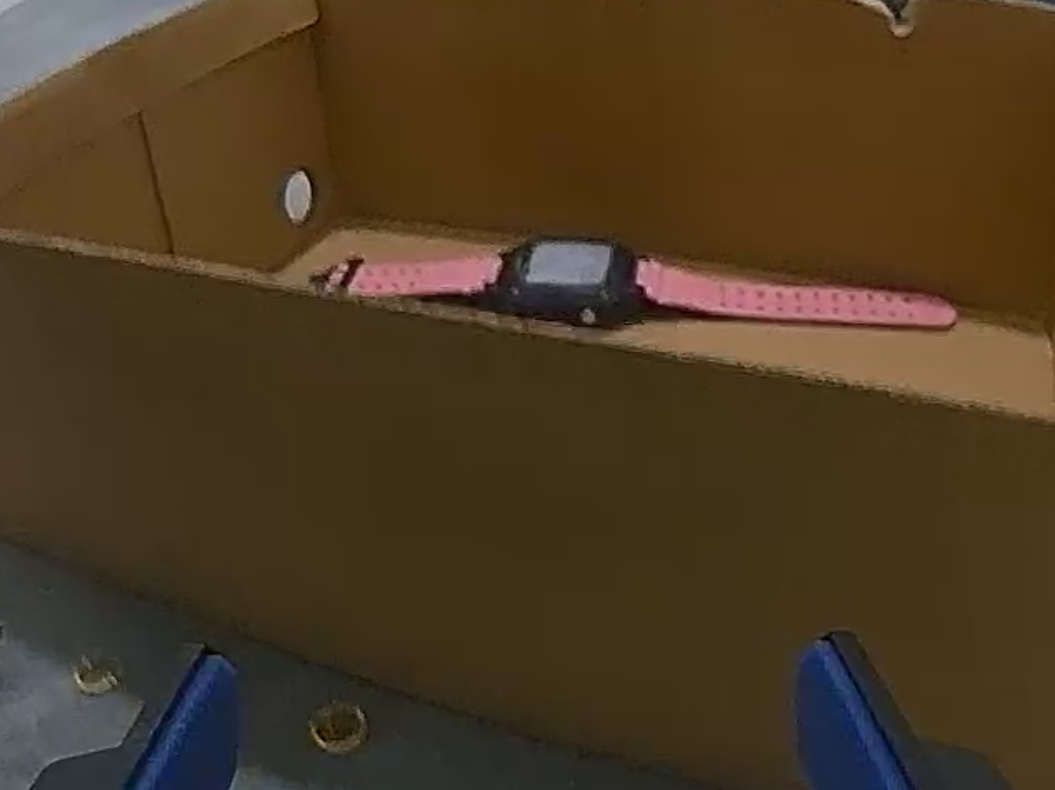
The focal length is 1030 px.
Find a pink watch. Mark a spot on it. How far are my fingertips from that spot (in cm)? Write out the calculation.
Where the fingertips would meet: pixel (534, 689), depth ≈ 12.9 cm
Pink watch: pixel (555, 279), depth ≈ 34.0 cm
Ahead = object depth - fingertip depth = 34.0 - 12.9 = 21.1 cm
Right of the fingertips ≈ 0.9 cm
Down from the fingertips ≈ -7.9 cm
Distance = √(ahead² + right² + down²) = √(21.1² + 0.9² + (-7.9)²) = 22.5 cm
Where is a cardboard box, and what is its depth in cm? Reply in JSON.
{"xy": [592, 542], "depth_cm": 16.6}
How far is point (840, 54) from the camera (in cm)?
30.8
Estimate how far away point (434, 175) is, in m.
0.400
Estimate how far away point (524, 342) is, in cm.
14.5
